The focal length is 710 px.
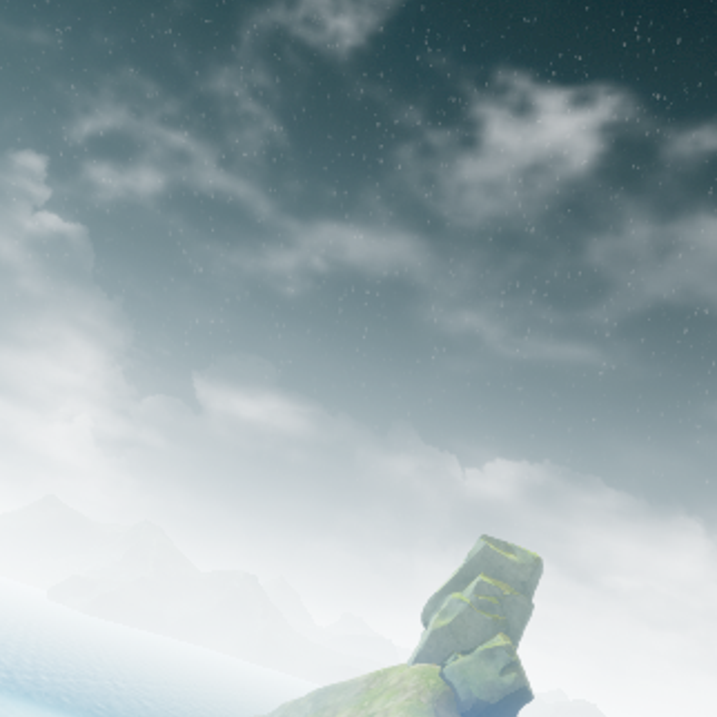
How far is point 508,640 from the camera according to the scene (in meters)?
69.1

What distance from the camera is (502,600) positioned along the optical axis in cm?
7160

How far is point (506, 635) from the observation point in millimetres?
70115

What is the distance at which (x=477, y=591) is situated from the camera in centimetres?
7187

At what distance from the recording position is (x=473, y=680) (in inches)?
2531

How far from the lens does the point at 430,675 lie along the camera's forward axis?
65.2 m

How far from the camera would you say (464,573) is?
7436cm

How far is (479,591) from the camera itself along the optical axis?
2833 inches
